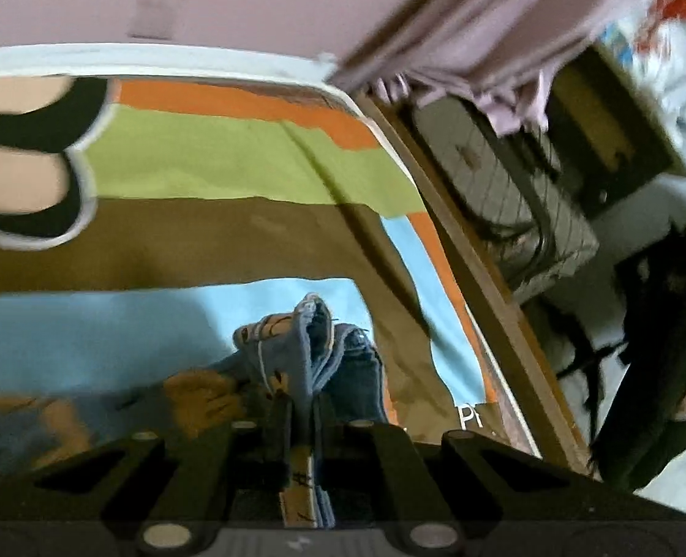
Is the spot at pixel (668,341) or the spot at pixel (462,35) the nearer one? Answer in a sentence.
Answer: Of the spot at pixel (668,341) and the spot at pixel (462,35), the lower depth value goes to the spot at pixel (462,35).
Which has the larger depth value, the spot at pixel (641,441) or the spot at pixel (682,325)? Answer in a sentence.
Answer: For the spot at pixel (641,441) versus the spot at pixel (682,325), the deeper object is the spot at pixel (682,325).
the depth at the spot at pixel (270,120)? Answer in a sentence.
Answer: The camera is separated from the spot at pixel (270,120) by 38.1 cm.
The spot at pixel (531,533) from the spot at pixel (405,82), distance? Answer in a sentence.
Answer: The segment joining the spot at pixel (531,533) and the spot at pixel (405,82) has a length of 62.8 cm.
